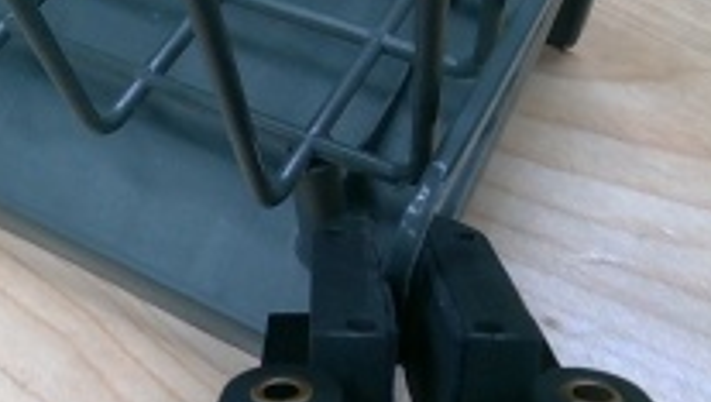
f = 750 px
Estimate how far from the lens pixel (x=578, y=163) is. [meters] roughly 0.154 m
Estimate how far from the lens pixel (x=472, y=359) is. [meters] roughly 0.073 m
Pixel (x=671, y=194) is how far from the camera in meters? roughly 0.149 m
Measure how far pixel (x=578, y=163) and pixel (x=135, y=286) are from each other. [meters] roughly 0.090 m
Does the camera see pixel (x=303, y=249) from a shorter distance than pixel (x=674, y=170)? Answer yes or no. yes
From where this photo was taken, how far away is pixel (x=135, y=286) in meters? roughly 0.124 m
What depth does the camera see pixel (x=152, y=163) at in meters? roughly 0.125 m
